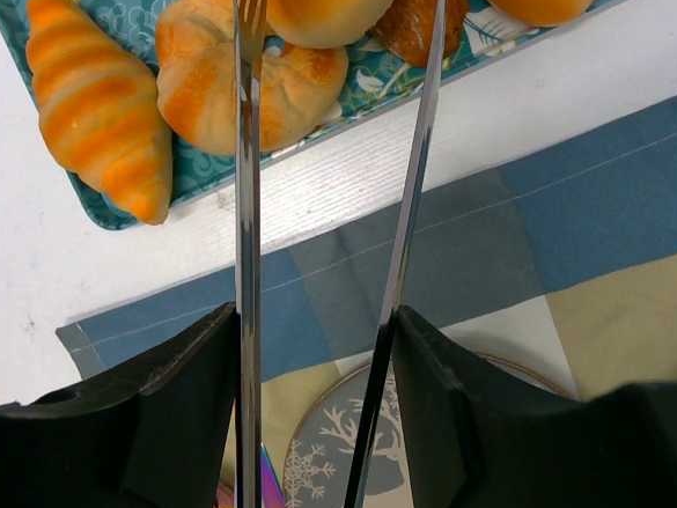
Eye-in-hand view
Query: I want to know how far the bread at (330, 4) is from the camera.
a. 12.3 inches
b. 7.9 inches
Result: b. 7.9 inches
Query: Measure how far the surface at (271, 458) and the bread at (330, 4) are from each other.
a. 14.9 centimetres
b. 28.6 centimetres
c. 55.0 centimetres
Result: b. 28.6 centimetres
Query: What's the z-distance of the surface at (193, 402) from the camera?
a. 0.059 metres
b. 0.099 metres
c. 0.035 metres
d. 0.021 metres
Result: b. 0.099 metres
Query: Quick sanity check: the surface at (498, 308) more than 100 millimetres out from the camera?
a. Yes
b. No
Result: a. Yes
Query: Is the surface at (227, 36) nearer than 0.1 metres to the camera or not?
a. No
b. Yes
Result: a. No
